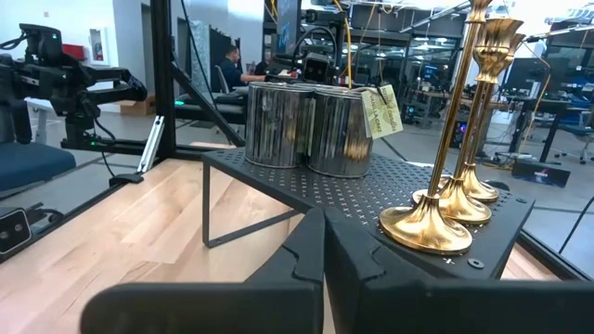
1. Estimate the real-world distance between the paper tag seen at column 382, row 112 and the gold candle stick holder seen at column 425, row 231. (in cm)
14.6
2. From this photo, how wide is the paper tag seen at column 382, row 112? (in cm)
3.4
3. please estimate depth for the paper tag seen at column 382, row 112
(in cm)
31.3
